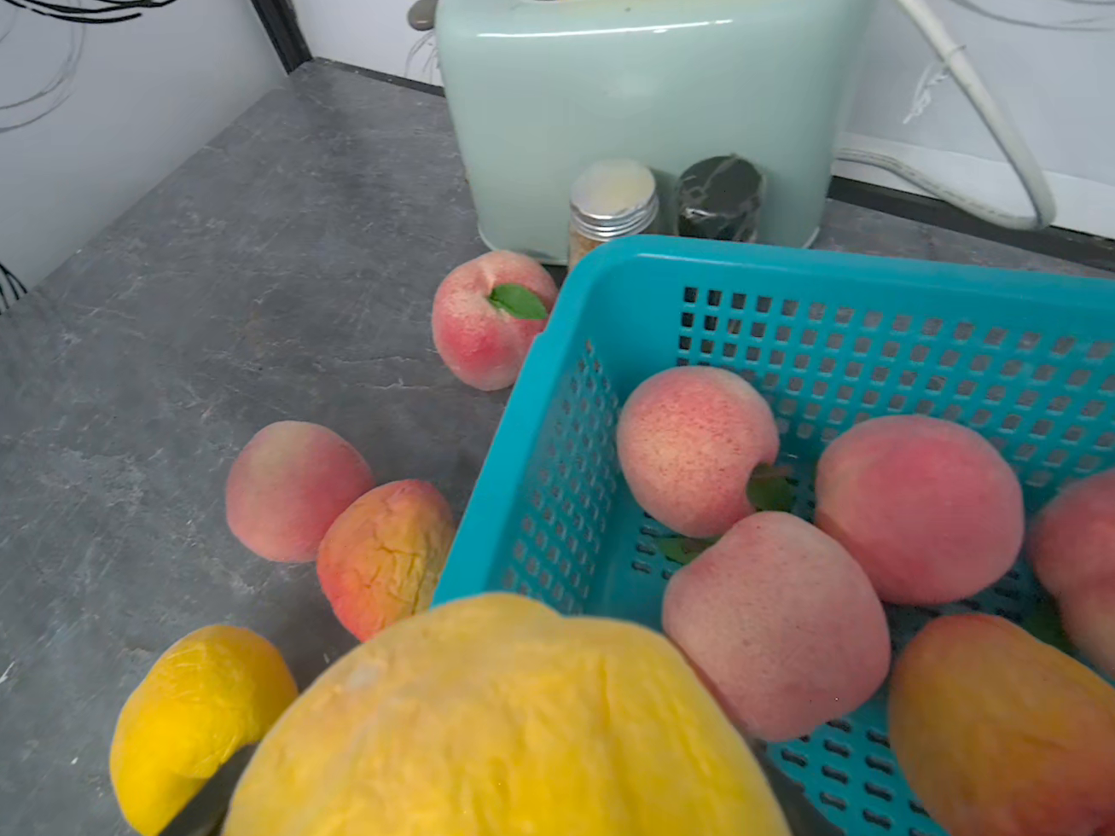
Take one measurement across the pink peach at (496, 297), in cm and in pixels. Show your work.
Physical size: about 7.5 cm
Opposite edges: (454, 374), (520, 254)
Apparent size = sqrt((520 - 454)^2 + (374 - 254)^2) = 137 px
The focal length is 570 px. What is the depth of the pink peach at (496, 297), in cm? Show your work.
Depth = focal length * physical size / apparent size = 570 * 7.5 / 137 = 31.2 cm
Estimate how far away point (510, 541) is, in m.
0.21
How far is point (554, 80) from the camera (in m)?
0.30
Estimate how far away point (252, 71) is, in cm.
70.2
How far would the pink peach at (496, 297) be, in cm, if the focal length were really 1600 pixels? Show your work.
Depth = focal length * physical size / apparent size = 1600 * 7.5 / 137 = 87.6 cm
